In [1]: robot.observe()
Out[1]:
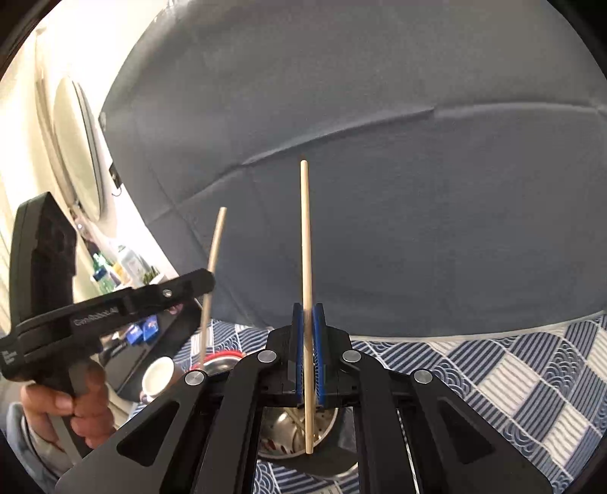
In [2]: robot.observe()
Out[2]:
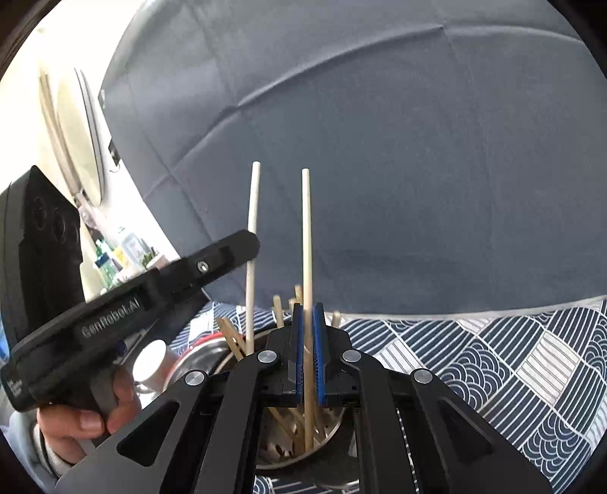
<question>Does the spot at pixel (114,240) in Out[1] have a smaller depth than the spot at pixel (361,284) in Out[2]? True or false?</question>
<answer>false</answer>
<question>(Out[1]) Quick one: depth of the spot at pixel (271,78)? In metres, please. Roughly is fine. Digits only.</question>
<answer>0.18</answer>
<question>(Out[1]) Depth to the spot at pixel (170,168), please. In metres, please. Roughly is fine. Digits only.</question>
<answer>0.31</answer>
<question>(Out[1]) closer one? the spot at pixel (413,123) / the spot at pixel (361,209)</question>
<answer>spot at pixel (413,123)</answer>
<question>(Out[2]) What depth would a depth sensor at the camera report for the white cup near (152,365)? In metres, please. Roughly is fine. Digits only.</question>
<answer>0.33</answer>
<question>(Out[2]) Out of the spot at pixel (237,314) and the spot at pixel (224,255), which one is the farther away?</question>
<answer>spot at pixel (237,314)</answer>
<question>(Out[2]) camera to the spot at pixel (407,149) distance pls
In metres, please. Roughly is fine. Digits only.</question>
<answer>0.17</answer>
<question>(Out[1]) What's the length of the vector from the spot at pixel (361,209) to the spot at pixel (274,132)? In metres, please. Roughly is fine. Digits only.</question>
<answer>0.12</answer>
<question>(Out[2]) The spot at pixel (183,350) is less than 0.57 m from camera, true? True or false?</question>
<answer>true</answer>
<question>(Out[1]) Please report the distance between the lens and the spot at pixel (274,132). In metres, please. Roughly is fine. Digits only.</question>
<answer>0.22</answer>
